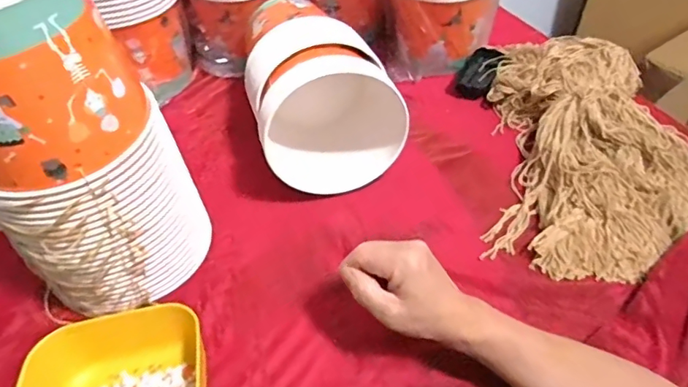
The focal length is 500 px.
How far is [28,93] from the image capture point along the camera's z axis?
36.7 cm

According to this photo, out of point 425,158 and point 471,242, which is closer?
point 471,242

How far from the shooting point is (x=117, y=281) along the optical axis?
506 millimetres

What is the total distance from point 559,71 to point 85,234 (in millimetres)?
596

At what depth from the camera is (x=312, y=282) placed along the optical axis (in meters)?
0.546

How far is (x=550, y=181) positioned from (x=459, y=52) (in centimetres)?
28.2

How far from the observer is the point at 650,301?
1.540ft

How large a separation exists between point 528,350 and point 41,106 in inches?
16.40

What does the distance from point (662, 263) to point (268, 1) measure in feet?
2.006

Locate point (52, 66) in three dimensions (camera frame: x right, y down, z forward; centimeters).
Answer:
(-20.2, -9.0, 36.8)

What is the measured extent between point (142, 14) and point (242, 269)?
1.289ft

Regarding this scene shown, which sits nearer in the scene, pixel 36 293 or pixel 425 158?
pixel 36 293

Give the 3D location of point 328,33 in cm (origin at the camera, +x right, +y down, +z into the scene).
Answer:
(-1.8, -20.2, 62.5)

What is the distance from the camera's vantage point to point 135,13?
0.699 meters

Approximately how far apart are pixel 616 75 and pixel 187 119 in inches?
24.74

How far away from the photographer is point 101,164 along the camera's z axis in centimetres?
42.1

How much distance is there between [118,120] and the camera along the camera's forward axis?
0.426 metres

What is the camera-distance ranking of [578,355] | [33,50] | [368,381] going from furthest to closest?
[368,381]
[578,355]
[33,50]

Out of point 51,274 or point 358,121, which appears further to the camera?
point 358,121

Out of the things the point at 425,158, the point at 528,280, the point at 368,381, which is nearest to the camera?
the point at 368,381

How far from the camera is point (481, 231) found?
1.883ft

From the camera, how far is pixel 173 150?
535 mm

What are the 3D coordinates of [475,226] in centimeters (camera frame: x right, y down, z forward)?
(15.9, 4.0, 58.2)
